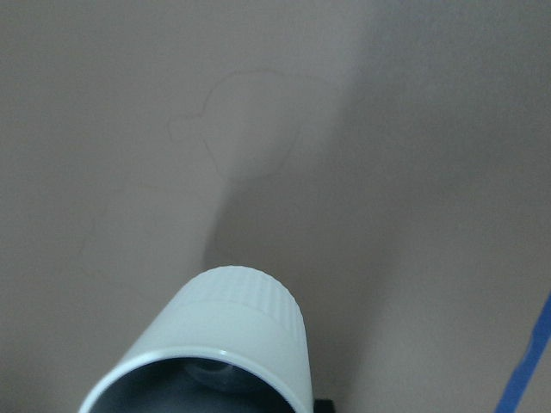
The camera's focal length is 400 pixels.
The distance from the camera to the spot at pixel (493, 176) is 22.3 centimeters.
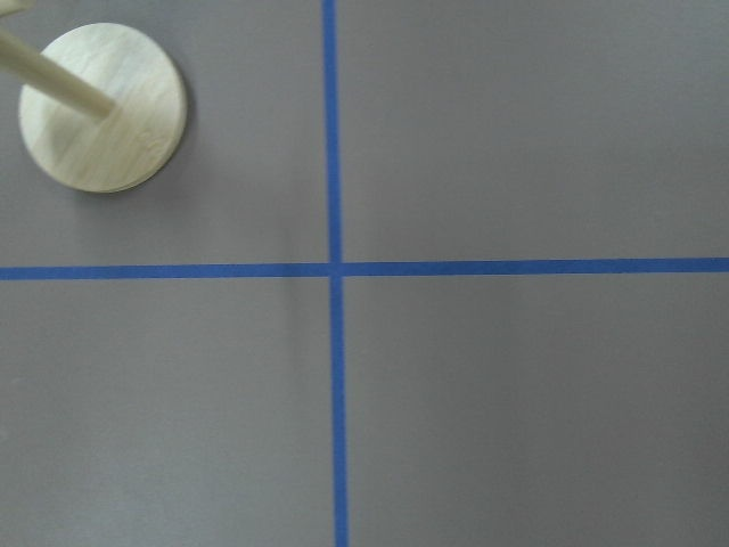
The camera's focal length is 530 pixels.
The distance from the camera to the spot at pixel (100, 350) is 40.3 centimeters.
